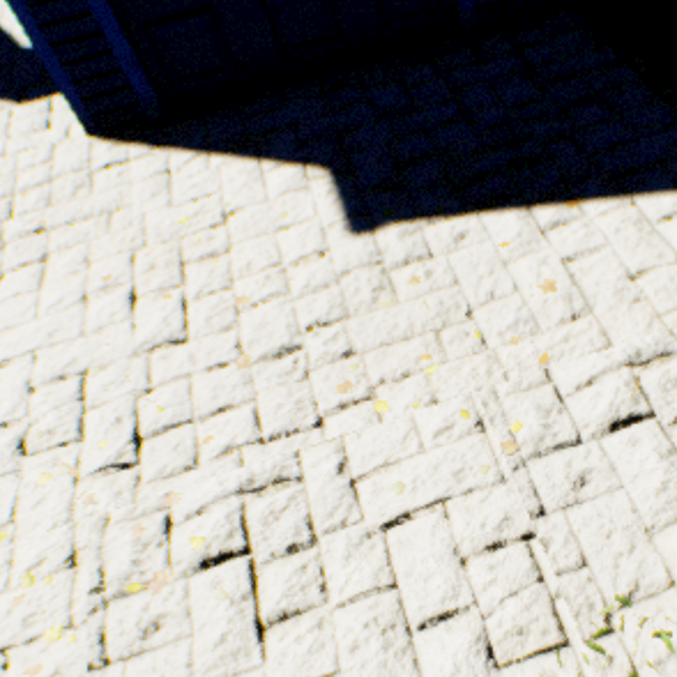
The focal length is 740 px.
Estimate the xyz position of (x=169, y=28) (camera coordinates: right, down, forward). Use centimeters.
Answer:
(-145, -280, 810)

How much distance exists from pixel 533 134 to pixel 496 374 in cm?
283

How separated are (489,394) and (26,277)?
14.0 ft

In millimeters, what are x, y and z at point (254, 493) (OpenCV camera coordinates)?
(-483, 963, 4582)

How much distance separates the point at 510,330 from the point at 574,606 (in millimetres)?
2098

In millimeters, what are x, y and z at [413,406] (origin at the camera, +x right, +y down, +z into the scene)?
(493, 444, 4707)

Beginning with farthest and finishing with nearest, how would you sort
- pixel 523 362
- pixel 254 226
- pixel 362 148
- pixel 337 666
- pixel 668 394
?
pixel 362 148 → pixel 254 226 → pixel 523 362 → pixel 668 394 → pixel 337 666

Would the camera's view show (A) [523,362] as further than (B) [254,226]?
No

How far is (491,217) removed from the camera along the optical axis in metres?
5.93

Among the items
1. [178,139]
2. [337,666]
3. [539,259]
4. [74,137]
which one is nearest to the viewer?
[337,666]

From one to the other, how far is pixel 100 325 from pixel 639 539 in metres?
4.39

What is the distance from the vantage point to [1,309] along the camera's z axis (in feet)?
22.1

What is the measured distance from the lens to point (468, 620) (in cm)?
354

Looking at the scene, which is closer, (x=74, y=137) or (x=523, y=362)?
(x=523, y=362)

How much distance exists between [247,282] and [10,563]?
259 cm

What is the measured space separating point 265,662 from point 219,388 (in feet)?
6.93

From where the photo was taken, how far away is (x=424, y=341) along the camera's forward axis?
5.13 m

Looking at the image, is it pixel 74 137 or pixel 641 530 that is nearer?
pixel 641 530

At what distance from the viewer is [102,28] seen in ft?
26.2

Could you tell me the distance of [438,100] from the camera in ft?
24.5

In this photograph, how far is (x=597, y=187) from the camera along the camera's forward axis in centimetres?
585

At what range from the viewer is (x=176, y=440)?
510 cm

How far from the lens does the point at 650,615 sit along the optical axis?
3.25 metres
